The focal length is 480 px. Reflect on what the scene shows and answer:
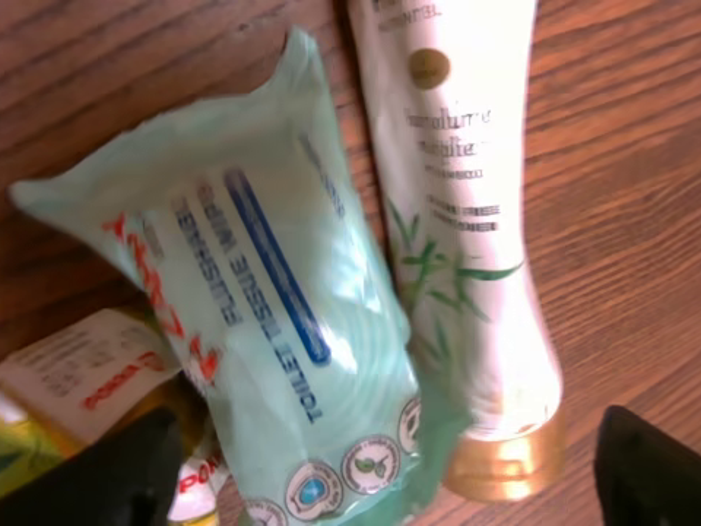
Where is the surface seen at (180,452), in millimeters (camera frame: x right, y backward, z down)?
(-35, -99, 39)

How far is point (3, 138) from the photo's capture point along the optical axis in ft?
0.40

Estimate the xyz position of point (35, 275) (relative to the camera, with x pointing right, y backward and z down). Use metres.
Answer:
(-0.086, -0.135, 0.003)

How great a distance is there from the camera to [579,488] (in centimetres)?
22.4

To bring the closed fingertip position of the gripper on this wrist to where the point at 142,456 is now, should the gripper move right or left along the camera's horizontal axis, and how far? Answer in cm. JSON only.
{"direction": "left", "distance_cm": 4.1}

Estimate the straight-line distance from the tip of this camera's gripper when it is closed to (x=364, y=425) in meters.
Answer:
0.02

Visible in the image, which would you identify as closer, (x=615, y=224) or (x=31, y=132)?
(x=31, y=132)

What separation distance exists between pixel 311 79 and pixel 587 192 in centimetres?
10.6

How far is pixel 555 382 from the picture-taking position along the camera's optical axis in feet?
0.43

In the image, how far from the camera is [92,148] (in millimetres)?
127

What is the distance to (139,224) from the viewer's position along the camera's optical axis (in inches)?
4.25

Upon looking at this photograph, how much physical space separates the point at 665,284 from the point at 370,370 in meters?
0.15

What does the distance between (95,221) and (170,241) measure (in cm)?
2.2

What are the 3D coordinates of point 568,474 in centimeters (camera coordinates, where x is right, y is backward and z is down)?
(10.4, -21.9, 10.1)

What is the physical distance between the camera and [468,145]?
3.91 inches

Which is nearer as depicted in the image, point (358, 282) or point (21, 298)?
point (358, 282)

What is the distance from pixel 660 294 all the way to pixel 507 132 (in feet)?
0.46

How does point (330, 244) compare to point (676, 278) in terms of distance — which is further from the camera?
point (676, 278)

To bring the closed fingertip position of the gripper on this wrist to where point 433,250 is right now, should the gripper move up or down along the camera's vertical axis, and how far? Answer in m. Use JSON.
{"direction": "up", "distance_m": 0.037}

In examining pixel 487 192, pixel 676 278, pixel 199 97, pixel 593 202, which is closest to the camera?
pixel 487 192

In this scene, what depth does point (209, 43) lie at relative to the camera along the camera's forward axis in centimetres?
12.5

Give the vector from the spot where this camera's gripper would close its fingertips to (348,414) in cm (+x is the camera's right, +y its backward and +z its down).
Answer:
(-0.5, -2.0, 0.3)

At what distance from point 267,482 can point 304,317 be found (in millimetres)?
40

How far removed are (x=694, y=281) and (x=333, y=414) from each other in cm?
17.5

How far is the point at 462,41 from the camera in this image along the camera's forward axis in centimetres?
9.2

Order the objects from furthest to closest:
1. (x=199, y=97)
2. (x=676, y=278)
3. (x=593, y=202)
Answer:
(x=676, y=278), (x=593, y=202), (x=199, y=97)

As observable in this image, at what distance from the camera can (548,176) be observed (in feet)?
0.53
